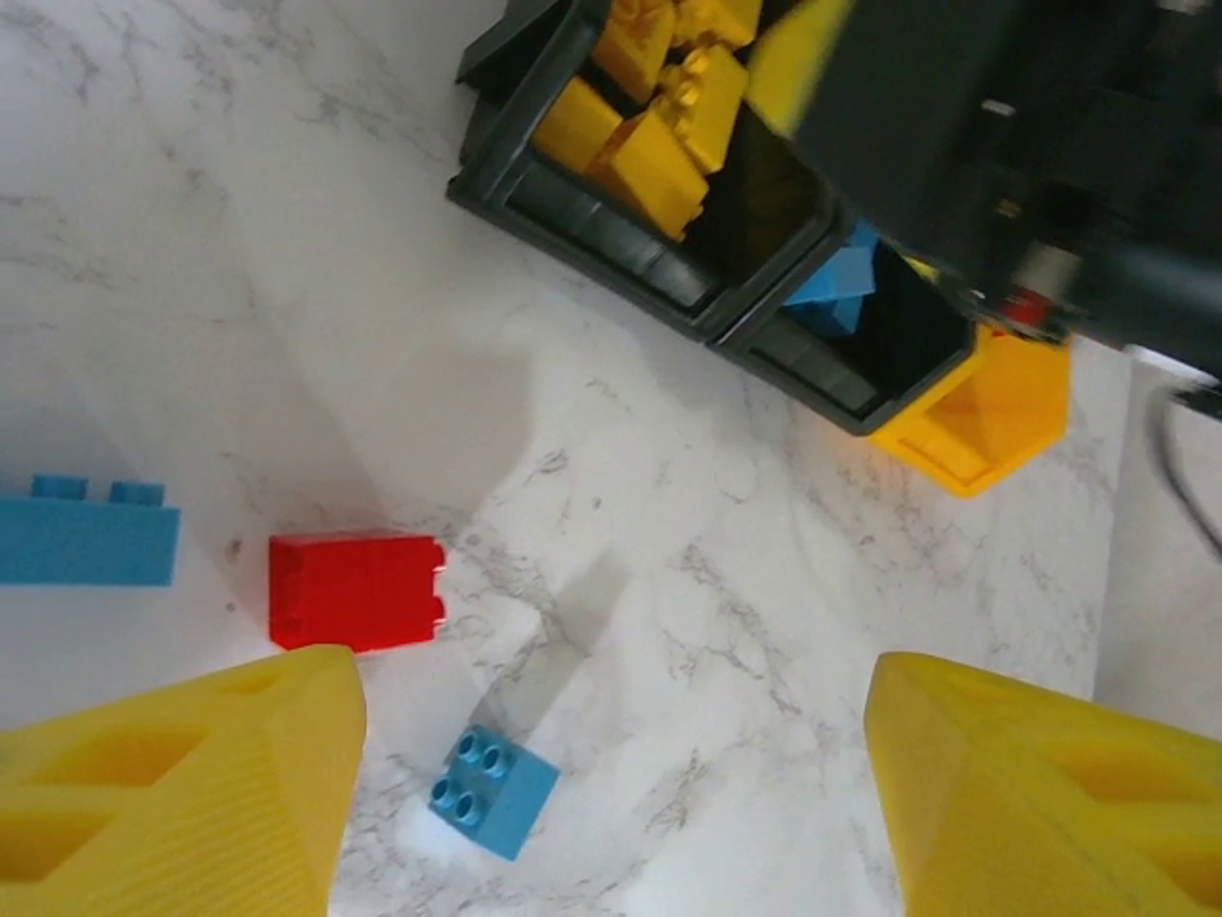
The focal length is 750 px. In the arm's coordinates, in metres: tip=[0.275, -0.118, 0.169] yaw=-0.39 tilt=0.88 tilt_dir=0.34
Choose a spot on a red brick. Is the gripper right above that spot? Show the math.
Red brick: pixel (356, 589)
Spot straight below the gripper: (246, 564)
Gap right in the picture ≈ 0.019 m
Gap up in the picture ≈ -0.005 m
Picture right, in the arm's axes = (cos(yaw), sin(yaw)) = (cos(-0.39), sin(-0.39)) = (0.925, -0.380)
Picture up, in the arm's axes = (-sin(yaw), cos(yaw)) = (0.380, 0.925)
Move = gap right * picture right + gap up * picture up = 0.019 * (0.925, -0.380) + (-0.005) * (0.380, 0.925) = (0.016, -0.012) m
Goal = tip + move = (0.275, -0.118) + (0.016, -0.012) = (0.291, -0.130) m
Length of the move = sqrt(0.016^2 + (-0.012)^2) = 0.02000 m
Lined up (within 0.02 m)? 0.02000 >= 0.02, so no
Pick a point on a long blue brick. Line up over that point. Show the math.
Long blue brick: pixel (86, 535)
Spot straight below the gripper: (246, 564)
Gap right in the picture ≈ -0.043 m
Gap up in the picture ≈ 0.013 m
Picture right, in the arm's axes = (cos(yaw), sin(yaw)) = (cos(-0.39), sin(-0.39)) = (0.925, -0.380)
Picture up, in the arm's axes = (-sin(yaw), cos(yaw)) = (0.380, 0.925)
Move = gap right * picture right + gap up * picture up = -0.043 * (0.925, -0.380) + 0.013 * (0.380, 0.925) = (-0.035, 0.028) m
Goal = tip + move = (0.275, -0.118) + (-0.035, 0.028) = (0.240, -0.090) m
Length of the move = sqrt((-0.035)^2 + 0.028^2) = 0.045 m
Already lined up (within 0.02 m)? 0.045 >= 0.02, so no
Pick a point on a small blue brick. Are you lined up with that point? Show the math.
Small blue brick: pixel (495, 793)
Spot straight below the gripper: (246, 564)
Gap right in the picture ≈ 0.066 m
Gap up in the picture ≈ -0.074 m
Picture right, in the arm's axes = (cos(yaw), sin(yaw)) = (cos(-0.39), sin(-0.39)) = (0.925, -0.380)
Picture up, in the arm's axes = (-sin(yaw), cos(yaw)) = (0.380, 0.925)
Move = gap right * picture right + gap up * picture up = 0.066 * (0.925, -0.380) + (-0.074) * (0.380, 0.925) = (0.033, -0.094) m
Goal = tip + move = (0.275, -0.118) + (0.033, -0.094) = (0.308, -0.212) m
Length of the move = sqrt(0.033^2 + (-0.094)^2) = 0.100 m
Lined up (within 0.02 m)? 0.100 >= 0.02, so no
